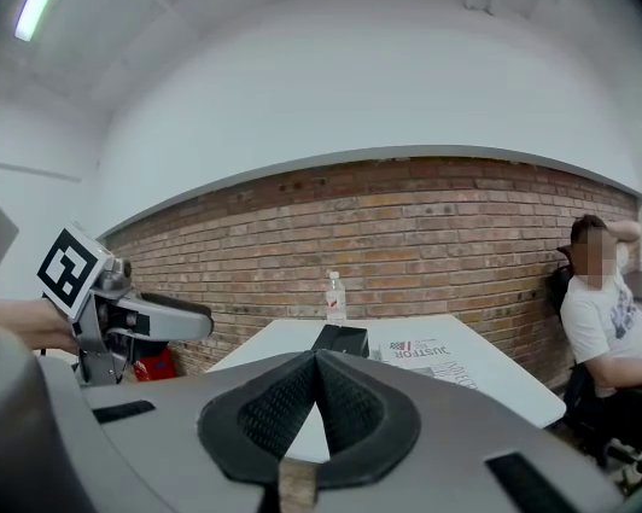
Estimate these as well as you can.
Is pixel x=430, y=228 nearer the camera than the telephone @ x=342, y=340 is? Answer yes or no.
No.
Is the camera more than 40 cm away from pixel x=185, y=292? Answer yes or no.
Yes.
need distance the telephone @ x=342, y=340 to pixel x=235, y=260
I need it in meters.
Roughly 0.724 m in a straight line.
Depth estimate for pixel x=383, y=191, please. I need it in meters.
0.753 m, roughly.
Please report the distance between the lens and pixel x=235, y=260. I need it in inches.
Close to 35.7 in.
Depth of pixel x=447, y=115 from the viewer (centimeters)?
I'd estimate 55.5 cm.
